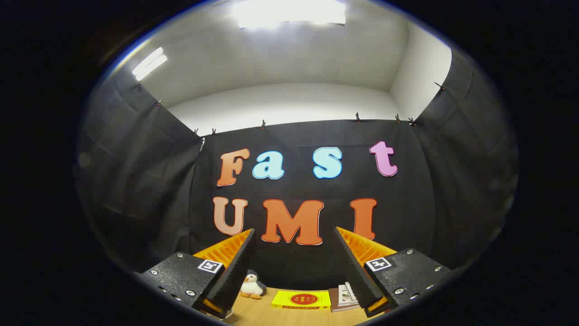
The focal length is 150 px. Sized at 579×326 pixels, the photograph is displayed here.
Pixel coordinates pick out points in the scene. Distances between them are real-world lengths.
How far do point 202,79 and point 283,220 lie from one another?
9.561 feet

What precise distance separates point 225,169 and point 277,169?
1.458 feet

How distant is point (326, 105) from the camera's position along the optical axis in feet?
5.97

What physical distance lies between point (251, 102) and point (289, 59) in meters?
1.01

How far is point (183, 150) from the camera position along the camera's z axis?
108.5 centimetres

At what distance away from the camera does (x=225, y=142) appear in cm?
126.6

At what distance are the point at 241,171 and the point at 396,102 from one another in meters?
2.87

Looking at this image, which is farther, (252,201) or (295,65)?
(295,65)

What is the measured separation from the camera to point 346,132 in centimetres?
107.2

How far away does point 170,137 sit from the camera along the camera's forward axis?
0.94 m

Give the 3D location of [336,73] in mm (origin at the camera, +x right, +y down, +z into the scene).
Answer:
(708, -1833, 1923)

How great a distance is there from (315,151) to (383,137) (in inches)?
22.57

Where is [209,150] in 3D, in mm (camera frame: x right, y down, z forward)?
(-814, -209, 1261)

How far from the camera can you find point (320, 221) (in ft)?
2.60

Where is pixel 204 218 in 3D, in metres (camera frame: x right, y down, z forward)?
(-0.679, 0.426, 0.925)

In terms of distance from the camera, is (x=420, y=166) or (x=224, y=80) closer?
(x=420, y=166)

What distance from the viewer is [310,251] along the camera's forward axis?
0.71 metres

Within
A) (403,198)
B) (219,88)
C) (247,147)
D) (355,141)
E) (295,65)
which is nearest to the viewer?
(403,198)

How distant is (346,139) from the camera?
40.91 inches

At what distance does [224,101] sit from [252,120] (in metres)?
0.97

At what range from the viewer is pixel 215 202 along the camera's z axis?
97.3cm

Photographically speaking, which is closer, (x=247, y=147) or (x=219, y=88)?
(x=247, y=147)

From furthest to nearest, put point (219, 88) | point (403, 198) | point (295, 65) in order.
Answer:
point (219, 88)
point (295, 65)
point (403, 198)
